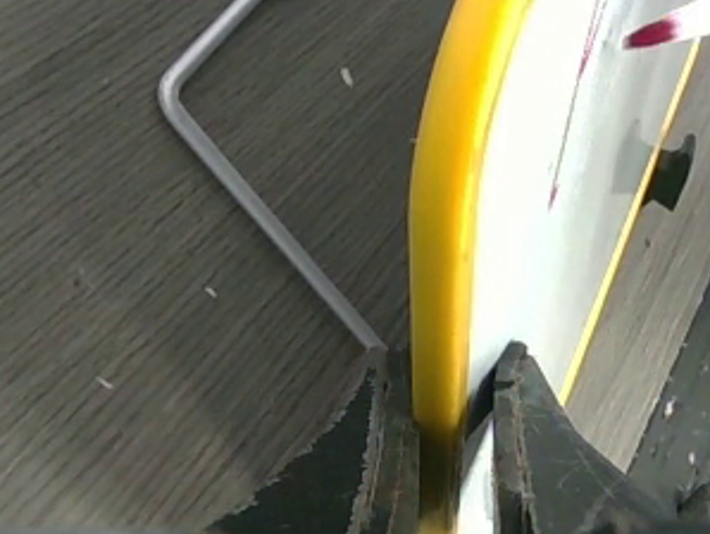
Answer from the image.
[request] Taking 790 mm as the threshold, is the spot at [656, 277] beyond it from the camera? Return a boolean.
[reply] False
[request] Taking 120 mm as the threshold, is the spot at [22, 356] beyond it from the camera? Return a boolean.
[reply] True
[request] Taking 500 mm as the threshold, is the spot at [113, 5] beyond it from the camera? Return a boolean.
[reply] False
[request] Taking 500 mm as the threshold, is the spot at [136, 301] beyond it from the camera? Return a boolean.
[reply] False
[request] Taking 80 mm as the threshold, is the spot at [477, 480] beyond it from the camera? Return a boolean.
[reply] True
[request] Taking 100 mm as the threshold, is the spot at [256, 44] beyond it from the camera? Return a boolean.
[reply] True
